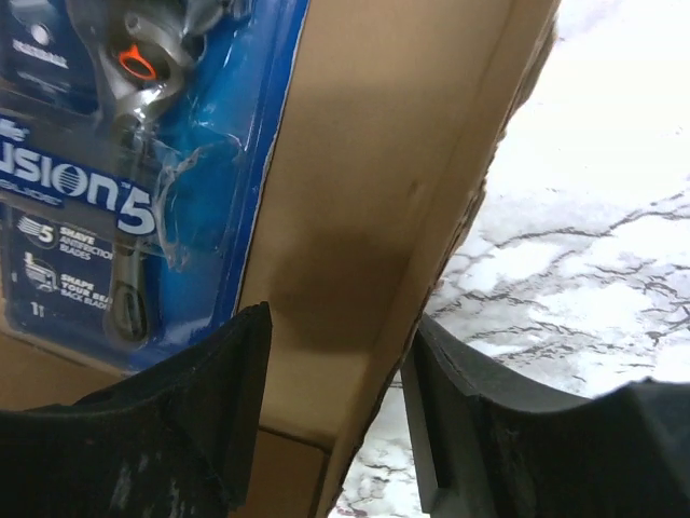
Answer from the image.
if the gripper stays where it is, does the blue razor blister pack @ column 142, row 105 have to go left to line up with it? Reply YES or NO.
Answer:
NO
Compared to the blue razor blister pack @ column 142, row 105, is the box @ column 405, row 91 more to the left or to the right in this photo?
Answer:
right
